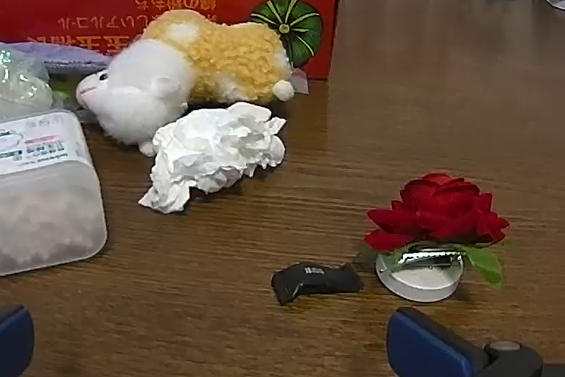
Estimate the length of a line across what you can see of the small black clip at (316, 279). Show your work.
True span: about 4.0 cm
Edges: (271, 287), (358, 272)
Apparent span = sqrt((358 - 271)^2 + (287 - 272)^2) = 88 px
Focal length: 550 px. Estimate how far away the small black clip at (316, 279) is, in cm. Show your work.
Depth = focal length * true span / apparent span = 550 * 4.0 / 88 = 25.0 cm
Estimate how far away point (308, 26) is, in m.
0.386
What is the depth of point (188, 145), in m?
0.295
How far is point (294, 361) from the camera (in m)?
0.206
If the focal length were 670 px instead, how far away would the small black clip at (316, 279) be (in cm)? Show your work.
Depth = focal length * true span / apparent span = 670 * 4.0 / 88 = 30.5 cm
